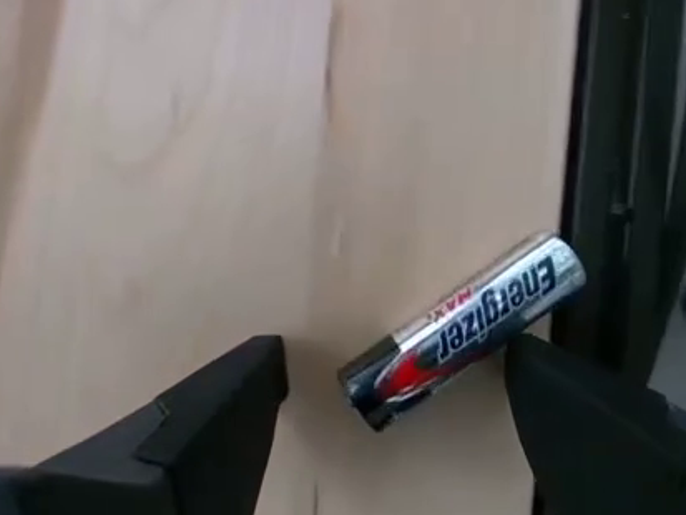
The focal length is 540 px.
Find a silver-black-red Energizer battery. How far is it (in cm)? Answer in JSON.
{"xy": [462, 329], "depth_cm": 10.0}
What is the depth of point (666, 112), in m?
0.104
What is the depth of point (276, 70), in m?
0.103
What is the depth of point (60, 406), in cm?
10.4
